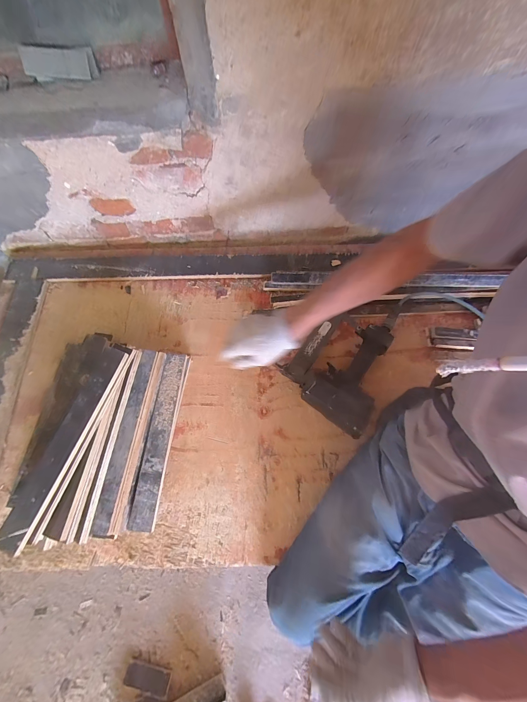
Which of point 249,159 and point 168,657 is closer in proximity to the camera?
point 249,159

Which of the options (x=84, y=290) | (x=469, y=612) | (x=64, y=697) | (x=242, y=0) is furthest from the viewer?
(x=64, y=697)

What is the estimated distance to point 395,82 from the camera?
482 mm

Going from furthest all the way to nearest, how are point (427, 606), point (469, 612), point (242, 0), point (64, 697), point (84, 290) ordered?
point (64, 697) > point (84, 290) > point (427, 606) > point (469, 612) > point (242, 0)

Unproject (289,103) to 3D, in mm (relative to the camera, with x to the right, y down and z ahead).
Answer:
(46, -461, 499)

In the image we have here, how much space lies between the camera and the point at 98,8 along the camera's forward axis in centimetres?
44.8

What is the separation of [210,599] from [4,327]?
119.9cm

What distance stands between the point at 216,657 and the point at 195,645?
0.087 metres

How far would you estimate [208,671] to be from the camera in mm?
955

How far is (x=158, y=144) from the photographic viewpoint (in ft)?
1.764

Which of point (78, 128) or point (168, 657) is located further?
point (168, 657)

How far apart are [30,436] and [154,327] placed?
1.211 ft

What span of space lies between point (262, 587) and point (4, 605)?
0.982m

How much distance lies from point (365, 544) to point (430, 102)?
0.820 metres

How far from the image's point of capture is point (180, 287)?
0.740 meters

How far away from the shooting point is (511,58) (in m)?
0.479

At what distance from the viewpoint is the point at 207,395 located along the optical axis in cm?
64.1

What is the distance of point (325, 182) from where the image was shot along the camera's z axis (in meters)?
0.646

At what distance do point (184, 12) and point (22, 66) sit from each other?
34.0cm

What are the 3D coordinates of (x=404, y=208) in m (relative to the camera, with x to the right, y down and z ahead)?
(0.385, -0.394, 0.741)

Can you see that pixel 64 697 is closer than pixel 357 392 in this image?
No

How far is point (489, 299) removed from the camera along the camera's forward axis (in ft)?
2.330

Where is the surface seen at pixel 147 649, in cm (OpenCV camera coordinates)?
(-43.8, 111.6, 97.1)
